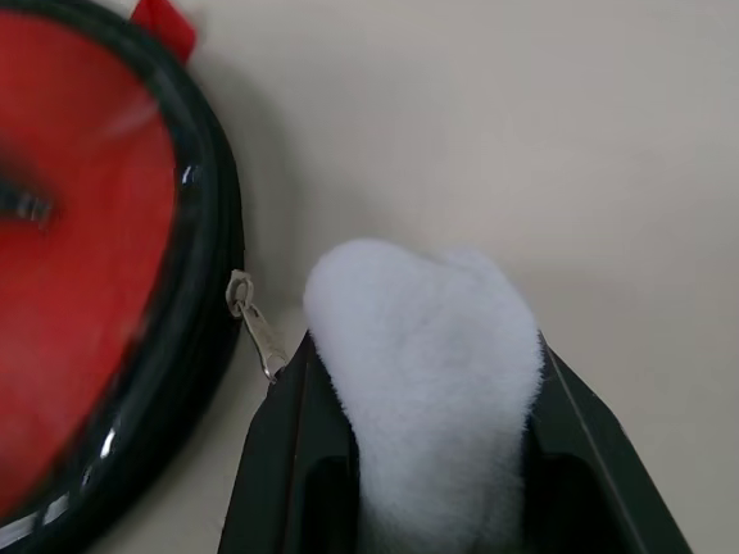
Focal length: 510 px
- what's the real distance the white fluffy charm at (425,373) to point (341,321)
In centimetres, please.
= 1.3
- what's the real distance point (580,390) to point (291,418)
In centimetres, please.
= 3.9
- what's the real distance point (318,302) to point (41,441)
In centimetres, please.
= 8.7
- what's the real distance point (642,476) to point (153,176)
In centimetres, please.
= 12.5
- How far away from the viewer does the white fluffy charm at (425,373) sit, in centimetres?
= 6.3
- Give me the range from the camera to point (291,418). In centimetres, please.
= 6.5
